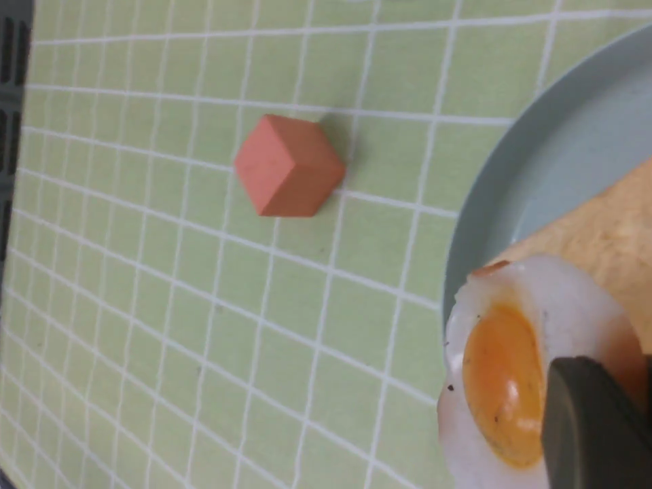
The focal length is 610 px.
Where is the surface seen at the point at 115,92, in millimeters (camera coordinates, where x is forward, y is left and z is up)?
(487, 160, 117)

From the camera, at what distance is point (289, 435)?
329 millimetres

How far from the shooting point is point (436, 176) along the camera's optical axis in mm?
267

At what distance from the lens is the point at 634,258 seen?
0.188m

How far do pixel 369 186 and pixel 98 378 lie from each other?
307 millimetres

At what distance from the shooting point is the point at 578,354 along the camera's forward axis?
0.112 metres

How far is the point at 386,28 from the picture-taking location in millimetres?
292

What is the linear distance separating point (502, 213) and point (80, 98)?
16.34 inches

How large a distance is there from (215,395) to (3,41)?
0.641m

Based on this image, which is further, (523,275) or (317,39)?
(317,39)

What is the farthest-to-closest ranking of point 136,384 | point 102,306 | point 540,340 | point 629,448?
point 102,306 > point 136,384 > point 540,340 > point 629,448

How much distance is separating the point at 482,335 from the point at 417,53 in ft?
0.535

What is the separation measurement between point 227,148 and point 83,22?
0.241 metres

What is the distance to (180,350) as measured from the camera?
40.9 centimetres

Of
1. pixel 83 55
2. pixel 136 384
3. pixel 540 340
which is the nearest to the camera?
pixel 540 340

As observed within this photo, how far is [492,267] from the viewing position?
15.6 centimetres

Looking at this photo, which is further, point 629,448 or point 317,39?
point 317,39

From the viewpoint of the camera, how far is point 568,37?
22.7cm

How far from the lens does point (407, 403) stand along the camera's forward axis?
0.274 meters

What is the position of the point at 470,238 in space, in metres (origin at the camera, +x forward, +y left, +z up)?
(0.236, -0.056, 0.002)

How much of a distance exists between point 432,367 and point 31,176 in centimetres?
48.3

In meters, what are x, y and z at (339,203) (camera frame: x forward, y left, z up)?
(0.309, -0.007, 0.021)

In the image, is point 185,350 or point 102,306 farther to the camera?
point 102,306
